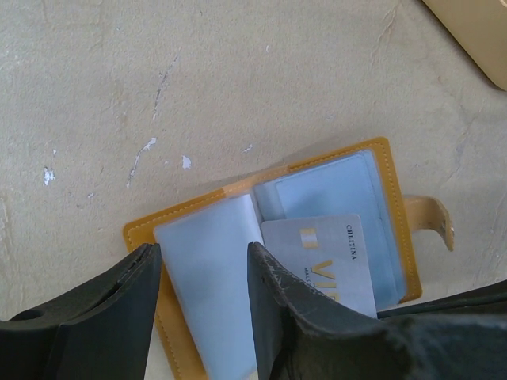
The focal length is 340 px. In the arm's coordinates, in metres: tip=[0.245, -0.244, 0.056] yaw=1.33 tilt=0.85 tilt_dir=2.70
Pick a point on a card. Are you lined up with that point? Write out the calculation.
Card: at (314, 245)
Spot straight below the gripper: (195, 243)
Offset right in the image ~ 0.055 m
Offset up in the image ~ 0.000 m
Image right, in the arm's axes = (cos(yaw), sin(yaw)) = (cos(1.33), sin(1.33)) = (0.238, 0.971)
Image up, in the arm's axes = (-sin(yaw), cos(yaw)) = (-0.971, 0.238)
Move = offset right * image right + offset up * image up = 0.055 * (0.238, 0.971) + 0.000 * (-0.971, 0.238) = (0.013, 0.053) m
Goal = tip + move = (0.245, -0.244) + (0.013, 0.053) = (0.258, -0.191) m
Distance to move = sqrt(0.013**2 + 0.053**2) = 0.055 m
Lined up (within 0.02 m)? 0.055 >= 0.02, so no
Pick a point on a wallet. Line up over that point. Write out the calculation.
Wallet: at (342, 182)
Spot straight below the gripper: (195, 243)
Offset right in the image ~ 0.084 m
Offset up in the image ~ 0.032 m
Image right, in the arm's axes = (cos(yaw), sin(yaw)) = (cos(1.33), sin(1.33)) = (0.238, 0.971)
Image up, in the arm's axes = (-sin(yaw), cos(yaw)) = (-0.971, 0.238)
Move = offset right * image right + offset up * image up = 0.084 * (0.238, 0.971) + 0.032 * (-0.971, 0.238) = (-0.011, 0.089) m
Goal = tip + move = (0.245, -0.244) + (-0.011, 0.089) = (0.234, -0.155) m
Distance to move = sqrt((-0.011)**2 + 0.089**2) = 0.090 m
Already lined up (within 0.02 m)? 0.090 >= 0.02, so no
